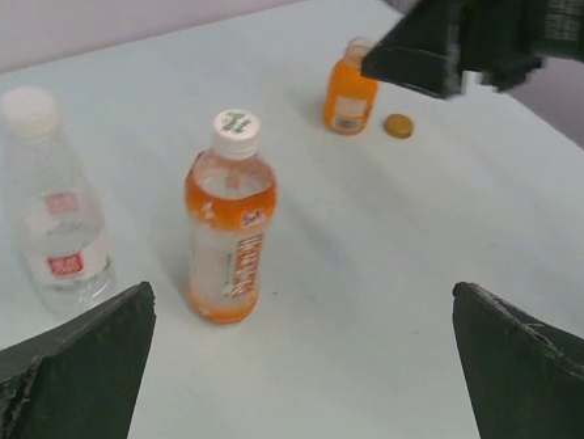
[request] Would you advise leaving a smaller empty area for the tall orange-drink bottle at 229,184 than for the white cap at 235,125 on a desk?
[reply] no
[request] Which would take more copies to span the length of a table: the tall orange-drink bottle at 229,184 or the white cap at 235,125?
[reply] the white cap
